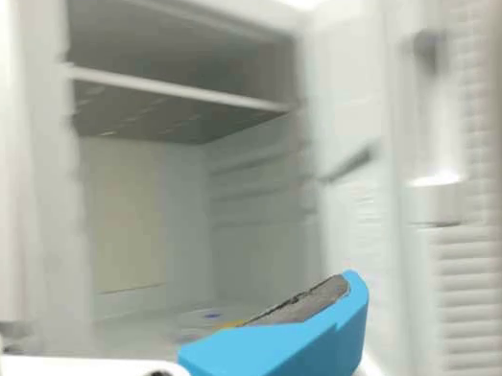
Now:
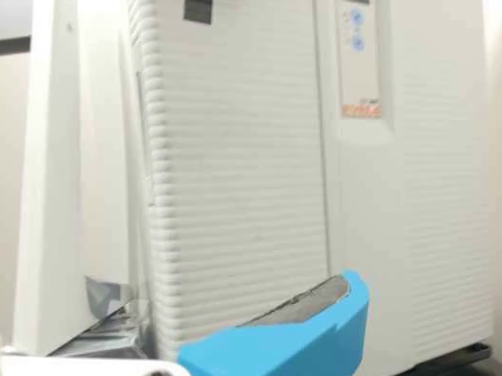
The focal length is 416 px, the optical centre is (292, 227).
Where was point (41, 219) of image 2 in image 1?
out of view
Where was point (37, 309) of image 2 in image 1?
out of view
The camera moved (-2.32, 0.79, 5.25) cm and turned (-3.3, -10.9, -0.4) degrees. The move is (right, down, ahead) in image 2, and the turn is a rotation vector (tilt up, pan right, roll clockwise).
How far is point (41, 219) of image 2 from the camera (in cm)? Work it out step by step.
Match in image 1: out of view, so can't triangulate
Depth ≈ 26.3 cm
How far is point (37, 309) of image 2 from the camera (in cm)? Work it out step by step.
Match in image 1: out of view, so can't triangulate
Depth ≈ 25.4 cm
